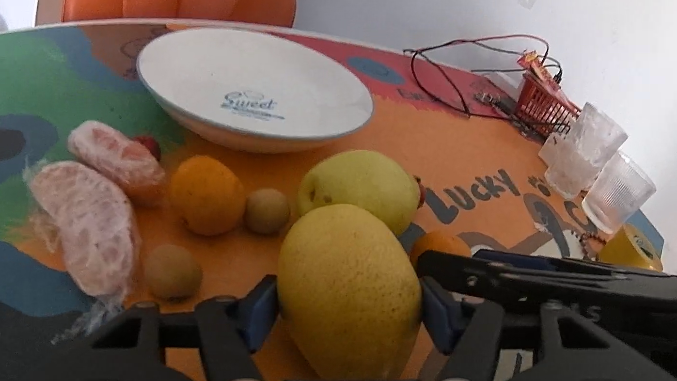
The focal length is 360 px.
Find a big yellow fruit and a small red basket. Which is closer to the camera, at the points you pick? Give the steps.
Big yellow fruit: pixel (348, 286), depth ~ 11.8 cm
Small red basket: pixel (544, 109), depth ~ 63.0 cm
Depths: 11.8 < 63.0
Closer to the camera: big yellow fruit
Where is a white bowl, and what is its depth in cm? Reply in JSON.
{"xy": [254, 92], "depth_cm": 31.8}
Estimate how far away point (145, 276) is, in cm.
14.3
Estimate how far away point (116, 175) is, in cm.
15.8
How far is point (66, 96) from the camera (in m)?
0.225
